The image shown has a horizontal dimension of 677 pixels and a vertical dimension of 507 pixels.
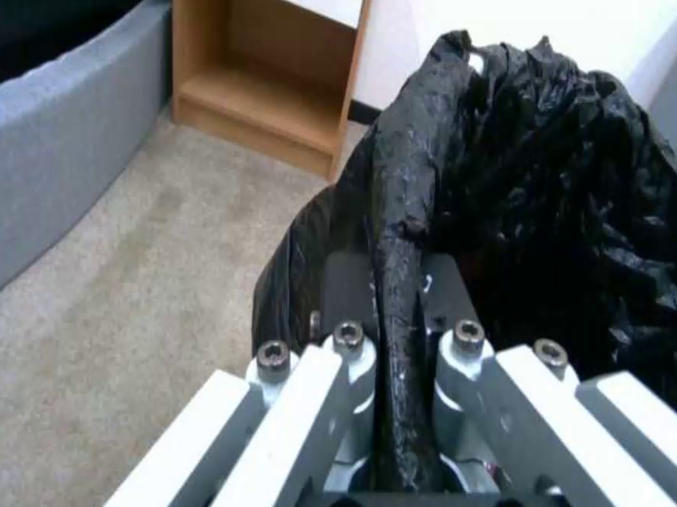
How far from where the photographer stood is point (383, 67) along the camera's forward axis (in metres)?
1.087

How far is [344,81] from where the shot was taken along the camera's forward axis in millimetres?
1092

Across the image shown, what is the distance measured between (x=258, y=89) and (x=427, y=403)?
970 millimetres

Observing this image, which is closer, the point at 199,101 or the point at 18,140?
the point at 18,140

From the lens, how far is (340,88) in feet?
3.619

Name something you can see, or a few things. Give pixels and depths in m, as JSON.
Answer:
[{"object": "black bag", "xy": [534, 185], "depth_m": 0.190}]

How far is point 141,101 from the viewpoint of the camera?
76.4 cm

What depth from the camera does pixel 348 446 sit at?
3.29 inches

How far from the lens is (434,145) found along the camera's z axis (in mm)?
118

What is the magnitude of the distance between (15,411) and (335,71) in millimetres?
912

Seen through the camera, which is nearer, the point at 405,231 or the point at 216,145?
the point at 405,231

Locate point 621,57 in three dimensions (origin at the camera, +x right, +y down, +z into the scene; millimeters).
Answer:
(778, -404, 994)

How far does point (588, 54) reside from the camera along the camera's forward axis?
3.285ft

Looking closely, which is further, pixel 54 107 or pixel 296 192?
pixel 296 192

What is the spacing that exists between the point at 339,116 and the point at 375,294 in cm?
92.8

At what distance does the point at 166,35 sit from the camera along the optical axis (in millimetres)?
825

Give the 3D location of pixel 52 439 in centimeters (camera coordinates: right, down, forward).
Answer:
(-32.2, 15.8, 43.1)

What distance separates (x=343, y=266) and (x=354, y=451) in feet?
0.124
